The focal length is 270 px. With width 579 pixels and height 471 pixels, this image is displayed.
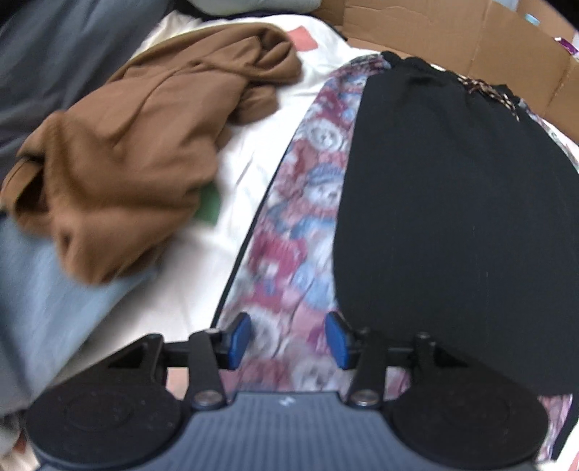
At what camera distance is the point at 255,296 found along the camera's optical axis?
171 mm

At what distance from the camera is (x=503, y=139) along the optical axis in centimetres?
23.5

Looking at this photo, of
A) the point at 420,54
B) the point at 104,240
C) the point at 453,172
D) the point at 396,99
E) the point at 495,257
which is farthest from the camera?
the point at 420,54

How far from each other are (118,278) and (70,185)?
2.58 inches

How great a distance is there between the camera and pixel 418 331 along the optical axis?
15.8 cm

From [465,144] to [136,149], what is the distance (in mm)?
319

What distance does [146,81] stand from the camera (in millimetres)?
182

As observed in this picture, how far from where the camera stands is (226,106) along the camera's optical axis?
0.200 meters

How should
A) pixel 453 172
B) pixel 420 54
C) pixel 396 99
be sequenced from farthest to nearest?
1. pixel 420 54
2. pixel 396 99
3. pixel 453 172

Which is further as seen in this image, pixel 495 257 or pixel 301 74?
pixel 301 74

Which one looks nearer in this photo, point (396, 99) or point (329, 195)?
point (329, 195)

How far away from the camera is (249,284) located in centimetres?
17.3

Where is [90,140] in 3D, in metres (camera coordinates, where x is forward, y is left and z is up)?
(0.110, 0.112, 0.064)

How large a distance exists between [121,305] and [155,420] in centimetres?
14.9

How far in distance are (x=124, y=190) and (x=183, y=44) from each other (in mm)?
251

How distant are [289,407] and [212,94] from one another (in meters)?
0.227

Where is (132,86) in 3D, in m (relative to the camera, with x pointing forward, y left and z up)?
(0.178, 0.143, 0.154)

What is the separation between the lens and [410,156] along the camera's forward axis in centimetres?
22.2

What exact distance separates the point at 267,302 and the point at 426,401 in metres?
0.127

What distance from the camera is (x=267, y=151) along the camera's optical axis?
22.8 cm

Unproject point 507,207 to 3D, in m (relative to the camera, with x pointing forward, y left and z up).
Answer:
(0.194, -0.217, 0.046)

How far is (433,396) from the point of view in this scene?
5.4 cm

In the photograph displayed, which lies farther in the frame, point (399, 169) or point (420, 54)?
point (420, 54)
